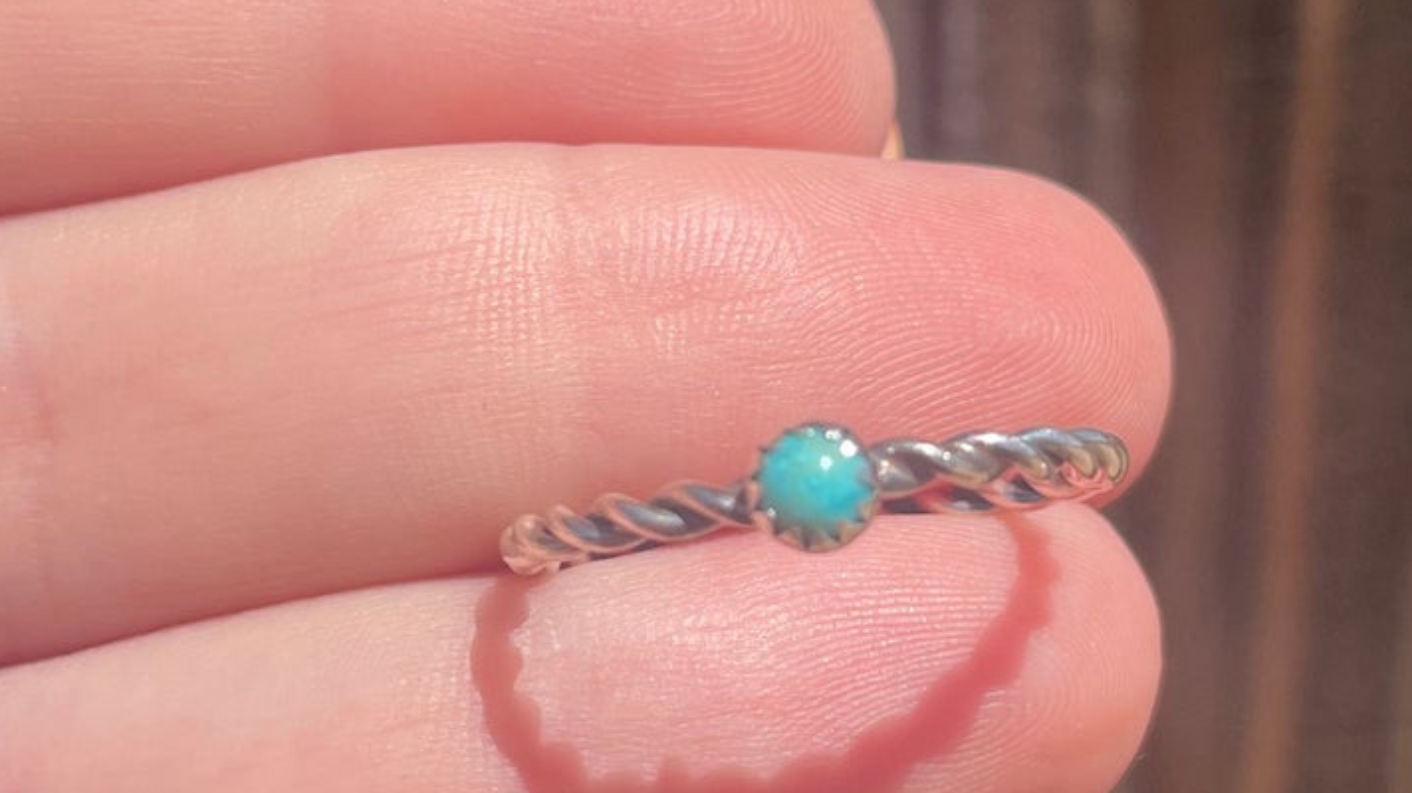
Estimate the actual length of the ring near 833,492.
About 0.020 m.
